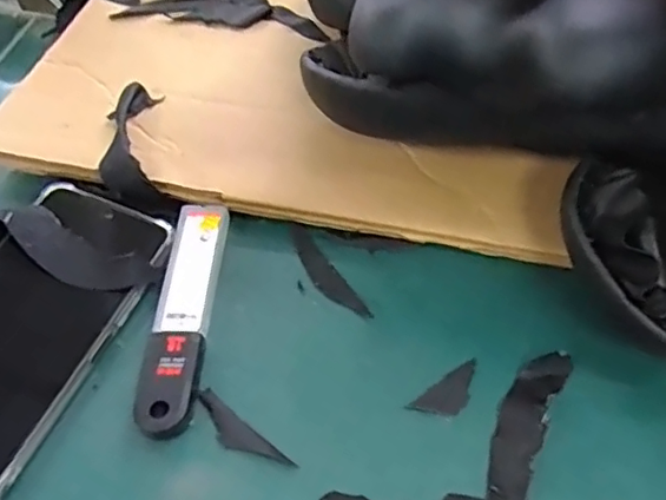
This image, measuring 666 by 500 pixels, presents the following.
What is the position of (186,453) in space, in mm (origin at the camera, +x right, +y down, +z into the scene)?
(-66, 92, 318)

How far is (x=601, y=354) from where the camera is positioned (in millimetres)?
327

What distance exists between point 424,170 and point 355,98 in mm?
71

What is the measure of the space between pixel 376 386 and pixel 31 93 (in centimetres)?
28.8

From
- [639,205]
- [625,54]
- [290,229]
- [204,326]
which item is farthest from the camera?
[290,229]

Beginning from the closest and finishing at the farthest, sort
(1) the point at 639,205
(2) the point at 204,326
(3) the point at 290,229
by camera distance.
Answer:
1. (1) the point at 639,205
2. (2) the point at 204,326
3. (3) the point at 290,229

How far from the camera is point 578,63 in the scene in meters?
0.259

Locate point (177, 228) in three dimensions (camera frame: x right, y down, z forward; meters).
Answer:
(-0.084, -0.012, 0.381)

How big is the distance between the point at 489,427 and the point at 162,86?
0.287 metres

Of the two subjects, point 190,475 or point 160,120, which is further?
point 160,120

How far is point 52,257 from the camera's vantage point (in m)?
0.360

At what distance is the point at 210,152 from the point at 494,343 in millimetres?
197

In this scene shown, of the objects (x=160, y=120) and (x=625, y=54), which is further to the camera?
(x=160, y=120)

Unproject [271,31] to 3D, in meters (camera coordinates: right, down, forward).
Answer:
(-0.042, -0.150, 0.479)

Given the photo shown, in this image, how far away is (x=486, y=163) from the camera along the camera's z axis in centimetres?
39.0

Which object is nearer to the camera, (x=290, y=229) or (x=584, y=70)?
(x=584, y=70)

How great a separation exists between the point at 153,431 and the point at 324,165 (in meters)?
0.178

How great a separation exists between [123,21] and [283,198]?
0.644 feet

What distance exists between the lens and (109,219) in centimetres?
38.1

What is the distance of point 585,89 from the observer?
10.29 inches

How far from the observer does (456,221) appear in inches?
14.63

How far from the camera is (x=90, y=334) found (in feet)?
1.138

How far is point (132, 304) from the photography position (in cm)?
36.2
